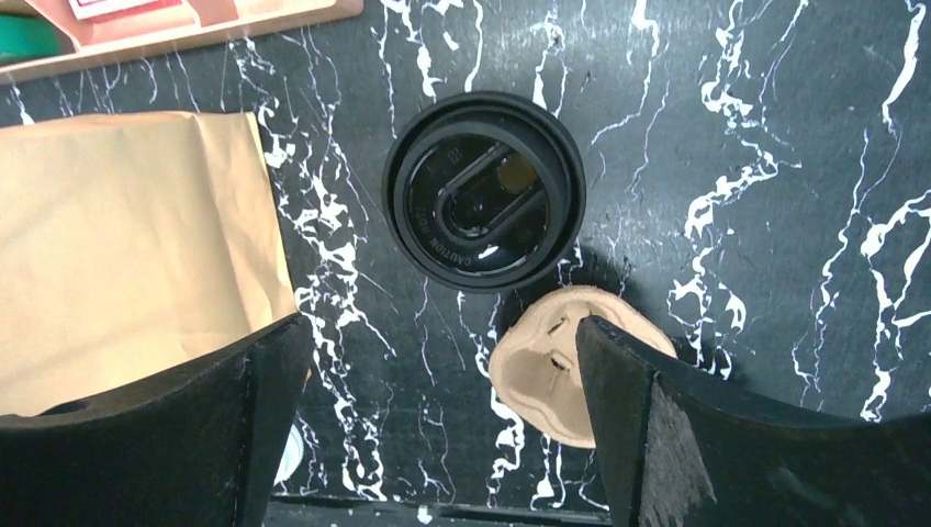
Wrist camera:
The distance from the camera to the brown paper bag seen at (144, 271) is 9.0 inches.
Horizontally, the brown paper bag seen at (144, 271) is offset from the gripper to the left.
